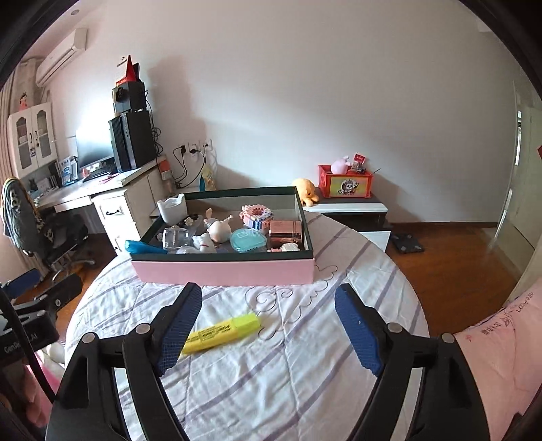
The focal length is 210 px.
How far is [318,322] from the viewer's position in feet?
0.760

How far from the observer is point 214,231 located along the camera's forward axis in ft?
1.172

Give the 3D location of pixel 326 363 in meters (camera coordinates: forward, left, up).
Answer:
(0.184, -0.063, -0.139)

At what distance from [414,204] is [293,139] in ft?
3.892

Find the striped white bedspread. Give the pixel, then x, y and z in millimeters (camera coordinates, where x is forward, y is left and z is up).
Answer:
[288,366], at (187, -22, -141)

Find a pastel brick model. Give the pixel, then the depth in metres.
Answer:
[256, 216], 0.362 metres

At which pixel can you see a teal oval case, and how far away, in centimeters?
(247, 241), 32.6 centimeters

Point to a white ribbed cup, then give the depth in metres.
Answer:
[172,209], 0.360 metres

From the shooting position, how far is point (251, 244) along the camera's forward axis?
31.7cm

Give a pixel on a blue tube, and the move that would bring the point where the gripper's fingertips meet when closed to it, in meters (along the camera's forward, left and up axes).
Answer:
(144, 246), offset (0.159, 0.194, 0.014)

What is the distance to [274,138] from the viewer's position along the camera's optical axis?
128.9 cm

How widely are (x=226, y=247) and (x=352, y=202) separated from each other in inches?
41.97

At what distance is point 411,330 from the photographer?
19.5cm

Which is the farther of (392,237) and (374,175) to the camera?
(392,237)

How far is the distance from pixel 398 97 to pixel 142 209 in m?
1.904

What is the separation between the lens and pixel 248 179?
1445 millimetres

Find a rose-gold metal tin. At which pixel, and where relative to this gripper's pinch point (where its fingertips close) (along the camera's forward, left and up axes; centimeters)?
(285, 231), offset (20.7, -2.8, 3.8)

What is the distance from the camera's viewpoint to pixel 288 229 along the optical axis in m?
0.338

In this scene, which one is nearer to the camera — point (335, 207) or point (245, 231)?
point (245, 231)

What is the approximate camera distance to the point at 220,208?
483mm

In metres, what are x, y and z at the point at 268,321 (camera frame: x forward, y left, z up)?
(0.241, -0.001, -0.109)

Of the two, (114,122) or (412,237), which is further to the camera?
(412,237)

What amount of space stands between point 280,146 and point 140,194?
0.950m
